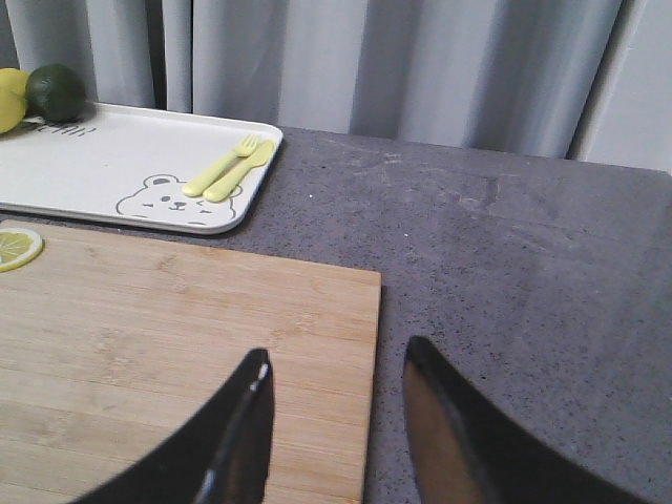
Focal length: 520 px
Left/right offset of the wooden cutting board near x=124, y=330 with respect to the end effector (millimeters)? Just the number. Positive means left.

+145

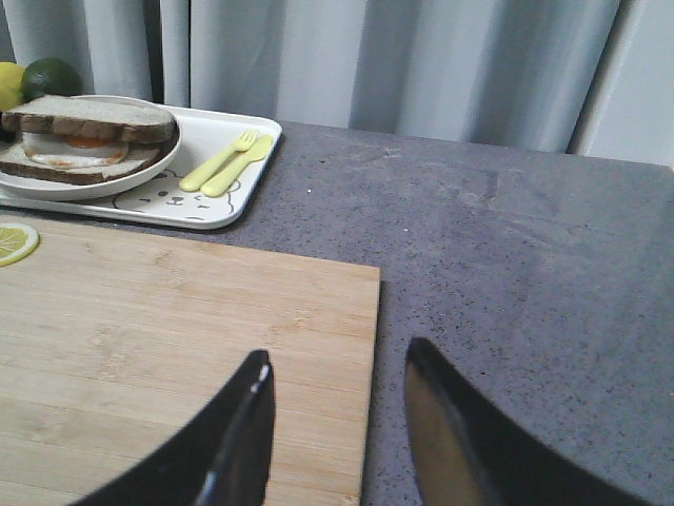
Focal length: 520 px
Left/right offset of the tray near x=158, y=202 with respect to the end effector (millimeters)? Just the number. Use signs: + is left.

+176

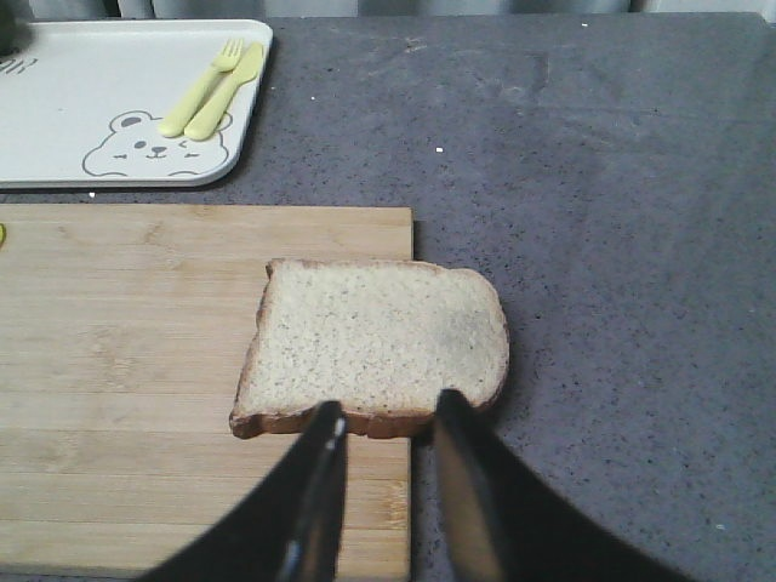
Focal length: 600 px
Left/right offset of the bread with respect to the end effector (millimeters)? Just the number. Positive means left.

+10

